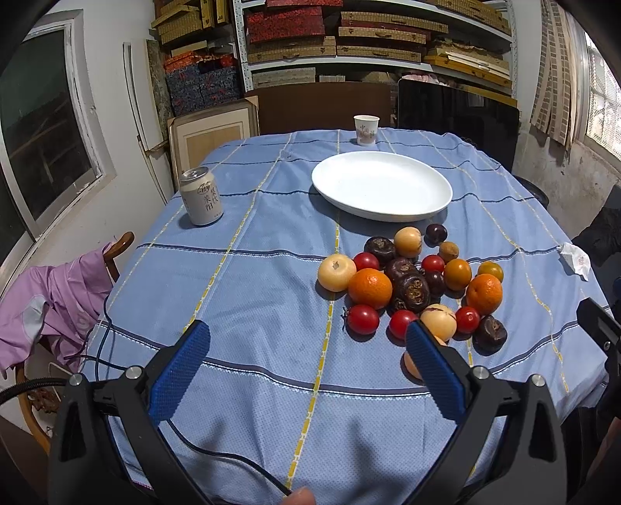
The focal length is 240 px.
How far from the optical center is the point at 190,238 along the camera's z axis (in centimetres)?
36.6

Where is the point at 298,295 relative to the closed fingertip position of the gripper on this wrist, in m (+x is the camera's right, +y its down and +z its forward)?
(-0.009, 0.009, 0.140)

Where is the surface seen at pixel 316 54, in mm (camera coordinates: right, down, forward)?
(56, -1194, 1037)

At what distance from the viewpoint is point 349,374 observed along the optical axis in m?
0.197

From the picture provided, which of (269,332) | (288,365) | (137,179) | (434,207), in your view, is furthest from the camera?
(137,179)

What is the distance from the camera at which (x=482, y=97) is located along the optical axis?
966 mm

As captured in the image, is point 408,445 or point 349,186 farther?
point 349,186

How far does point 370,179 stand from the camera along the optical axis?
1.475 ft

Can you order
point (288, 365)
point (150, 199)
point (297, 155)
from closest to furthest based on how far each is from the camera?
point (288, 365), point (297, 155), point (150, 199)

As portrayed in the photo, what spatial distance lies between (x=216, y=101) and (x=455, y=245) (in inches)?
65.73

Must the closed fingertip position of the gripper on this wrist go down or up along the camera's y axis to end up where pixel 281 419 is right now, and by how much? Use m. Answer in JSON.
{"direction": "down", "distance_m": 0.103}

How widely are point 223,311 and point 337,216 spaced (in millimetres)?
223

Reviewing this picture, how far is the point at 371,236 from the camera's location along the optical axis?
1.101 feet

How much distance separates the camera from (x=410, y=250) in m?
0.282

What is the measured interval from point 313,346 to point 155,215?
1599 millimetres

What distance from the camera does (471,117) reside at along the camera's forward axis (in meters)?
1.081

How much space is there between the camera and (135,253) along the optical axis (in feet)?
1.129

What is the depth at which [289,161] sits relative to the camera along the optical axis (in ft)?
1.846

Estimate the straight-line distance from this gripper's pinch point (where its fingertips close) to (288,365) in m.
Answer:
0.105

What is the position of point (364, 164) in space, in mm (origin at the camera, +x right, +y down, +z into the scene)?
(124, -199, 482)

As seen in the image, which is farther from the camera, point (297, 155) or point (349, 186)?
point (297, 155)

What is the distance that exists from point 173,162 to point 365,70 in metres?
1.429

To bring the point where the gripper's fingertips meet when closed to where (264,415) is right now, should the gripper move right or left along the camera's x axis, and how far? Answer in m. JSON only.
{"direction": "left", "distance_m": 0.036}

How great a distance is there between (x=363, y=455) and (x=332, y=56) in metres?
1.631

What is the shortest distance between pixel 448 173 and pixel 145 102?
170.3cm

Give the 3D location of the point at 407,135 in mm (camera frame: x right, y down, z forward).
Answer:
(345, -414, 692)

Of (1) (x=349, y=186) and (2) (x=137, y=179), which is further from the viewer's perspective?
(2) (x=137, y=179)
